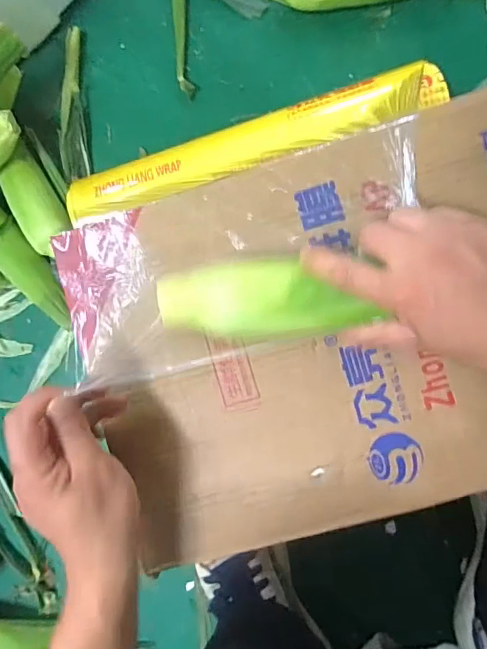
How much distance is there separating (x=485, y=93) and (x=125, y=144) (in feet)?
1.374

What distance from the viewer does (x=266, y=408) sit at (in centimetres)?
38.1

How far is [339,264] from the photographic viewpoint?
30.0cm

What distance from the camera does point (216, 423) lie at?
382 mm

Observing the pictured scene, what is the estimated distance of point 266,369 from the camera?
1.248 ft

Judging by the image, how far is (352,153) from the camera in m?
0.373

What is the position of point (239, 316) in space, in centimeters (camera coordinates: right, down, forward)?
(-0.3, -0.6, 34.2)

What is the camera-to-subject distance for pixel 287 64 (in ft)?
1.884

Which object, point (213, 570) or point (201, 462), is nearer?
point (201, 462)

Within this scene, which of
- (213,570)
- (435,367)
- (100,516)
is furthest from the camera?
(213,570)

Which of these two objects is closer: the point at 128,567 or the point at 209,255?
the point at 128,567

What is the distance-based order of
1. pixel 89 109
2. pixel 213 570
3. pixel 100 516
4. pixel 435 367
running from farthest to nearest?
1. pixel 89 109
2. pixel 213 570
3. pixel 435 367
4. pixel 100 516

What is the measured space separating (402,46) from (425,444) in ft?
1.562

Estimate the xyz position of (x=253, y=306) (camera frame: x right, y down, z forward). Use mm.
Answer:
(7, -13, 338)

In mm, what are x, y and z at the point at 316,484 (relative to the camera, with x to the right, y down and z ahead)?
(59, 128, 377)

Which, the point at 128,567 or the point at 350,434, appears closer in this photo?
the point at 128,567

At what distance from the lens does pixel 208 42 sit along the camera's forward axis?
581 mm

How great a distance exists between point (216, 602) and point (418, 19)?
0.717 m

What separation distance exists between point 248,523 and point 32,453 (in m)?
0.182

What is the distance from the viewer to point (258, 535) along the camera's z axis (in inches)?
15.12

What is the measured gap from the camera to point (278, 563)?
551mm

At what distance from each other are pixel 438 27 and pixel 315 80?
0.157m

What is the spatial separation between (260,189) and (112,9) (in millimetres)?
402
